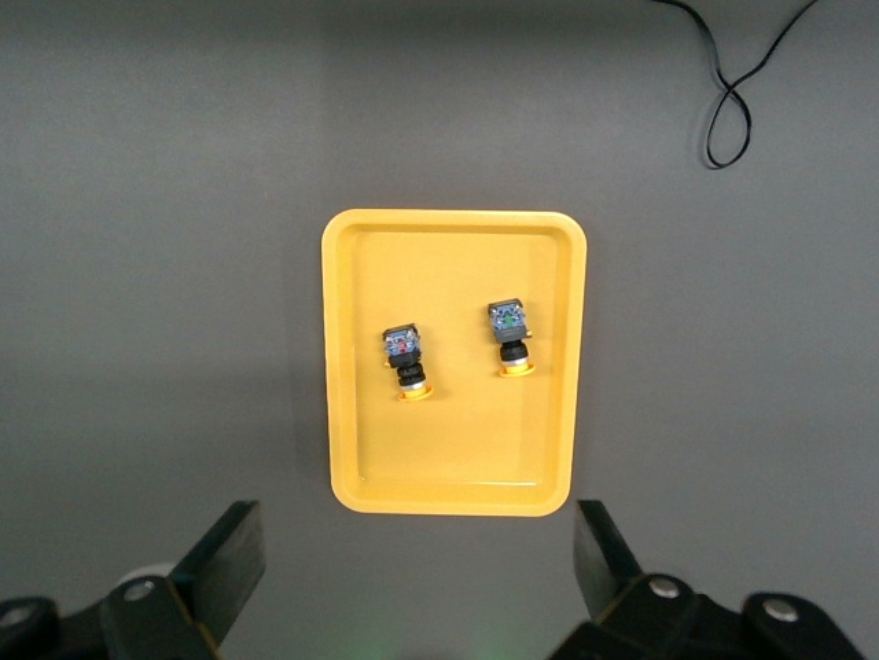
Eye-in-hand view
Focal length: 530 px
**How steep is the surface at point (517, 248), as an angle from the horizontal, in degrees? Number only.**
0

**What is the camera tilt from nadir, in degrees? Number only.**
13

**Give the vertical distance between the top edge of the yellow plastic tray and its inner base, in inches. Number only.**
1.1

